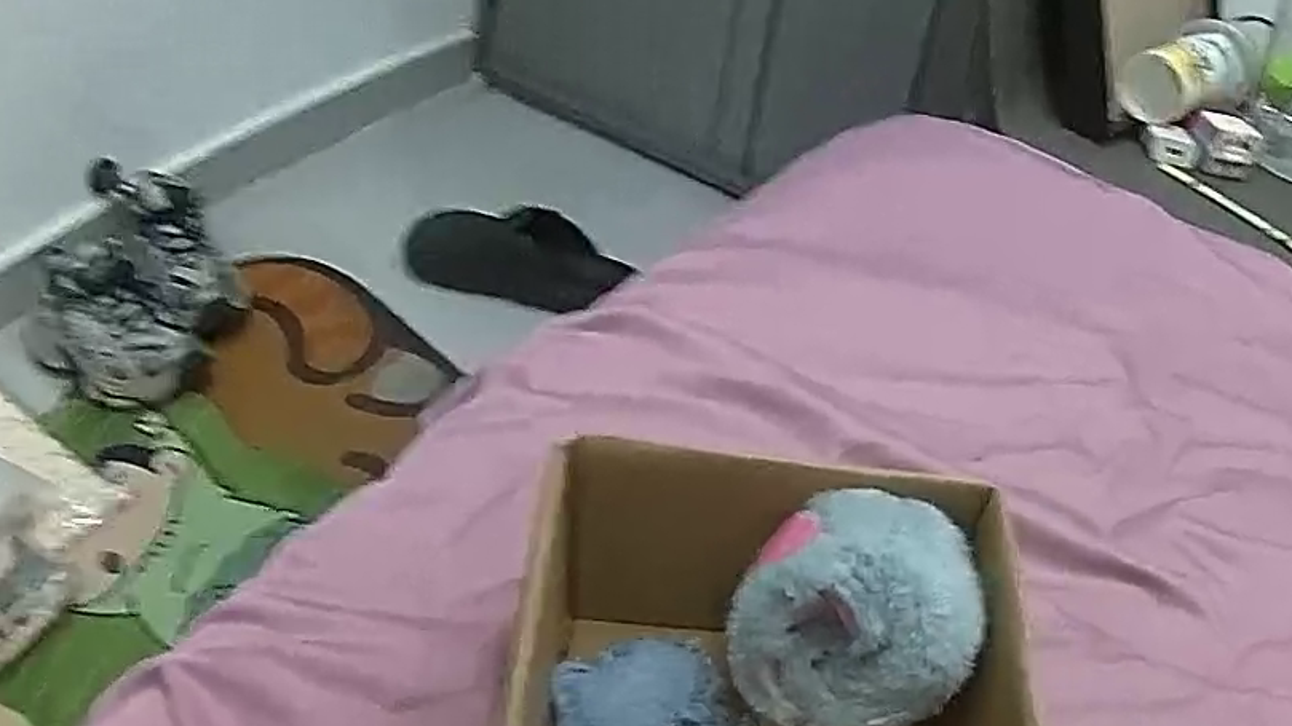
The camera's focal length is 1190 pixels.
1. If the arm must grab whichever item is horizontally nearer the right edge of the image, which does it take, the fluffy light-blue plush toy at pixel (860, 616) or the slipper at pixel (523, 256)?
The fluffy light-blue plush toy
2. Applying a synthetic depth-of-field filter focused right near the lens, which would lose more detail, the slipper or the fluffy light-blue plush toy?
The slipper
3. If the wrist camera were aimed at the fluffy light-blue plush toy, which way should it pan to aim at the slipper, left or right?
Left
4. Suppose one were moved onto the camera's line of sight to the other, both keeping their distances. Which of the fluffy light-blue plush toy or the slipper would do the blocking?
The fluffy light-blue plush toy
